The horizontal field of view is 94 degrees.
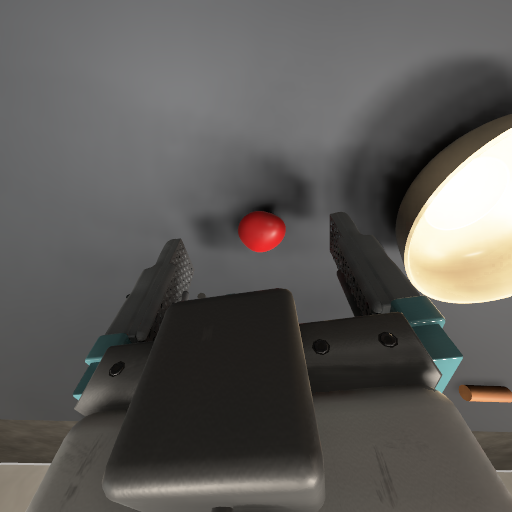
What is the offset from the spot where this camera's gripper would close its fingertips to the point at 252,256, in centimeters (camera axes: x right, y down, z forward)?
(-0.4, 0.8, 4.3)

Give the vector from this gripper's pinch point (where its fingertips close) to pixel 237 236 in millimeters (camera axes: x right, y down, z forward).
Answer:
(-15, -8, 31)

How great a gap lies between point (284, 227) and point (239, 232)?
0.105 ft

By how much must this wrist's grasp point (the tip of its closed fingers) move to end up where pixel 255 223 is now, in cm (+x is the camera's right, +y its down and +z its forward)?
(-0.1, -1.4, 0.1)

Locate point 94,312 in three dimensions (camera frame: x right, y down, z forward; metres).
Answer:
(-0.164, 0.057, 0.241)

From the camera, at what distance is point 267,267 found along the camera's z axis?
20.8 centimetres

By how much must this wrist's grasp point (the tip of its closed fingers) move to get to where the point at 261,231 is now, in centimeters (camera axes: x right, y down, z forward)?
(0.3, -0.8, 0.1)

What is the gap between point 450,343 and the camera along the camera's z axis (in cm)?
7.0

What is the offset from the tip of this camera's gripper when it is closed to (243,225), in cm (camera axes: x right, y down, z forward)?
(-0.9, -1.3, 0.6)

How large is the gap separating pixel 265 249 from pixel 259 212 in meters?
0.026

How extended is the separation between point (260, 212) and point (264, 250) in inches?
1.07

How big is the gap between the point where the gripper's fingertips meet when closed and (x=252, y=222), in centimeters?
1.5

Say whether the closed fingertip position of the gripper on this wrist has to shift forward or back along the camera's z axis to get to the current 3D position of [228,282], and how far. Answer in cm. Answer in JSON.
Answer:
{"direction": "forward", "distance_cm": 6.0}

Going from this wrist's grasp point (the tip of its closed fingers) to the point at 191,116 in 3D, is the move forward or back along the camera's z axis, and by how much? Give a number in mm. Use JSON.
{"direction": "back", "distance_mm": 18}

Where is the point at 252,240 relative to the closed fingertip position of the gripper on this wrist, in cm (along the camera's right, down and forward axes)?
(-0.3, -0.3, 0.6)

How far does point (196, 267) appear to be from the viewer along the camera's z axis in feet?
0.680

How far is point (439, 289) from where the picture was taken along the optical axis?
165 millimetres

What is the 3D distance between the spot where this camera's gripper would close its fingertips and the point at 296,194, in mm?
47

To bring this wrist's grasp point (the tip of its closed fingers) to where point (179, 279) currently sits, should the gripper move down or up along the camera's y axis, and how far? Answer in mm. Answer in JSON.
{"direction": "down", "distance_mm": 22}

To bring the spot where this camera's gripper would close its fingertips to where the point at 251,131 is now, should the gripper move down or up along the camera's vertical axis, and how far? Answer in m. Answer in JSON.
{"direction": "up", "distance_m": 0.068}
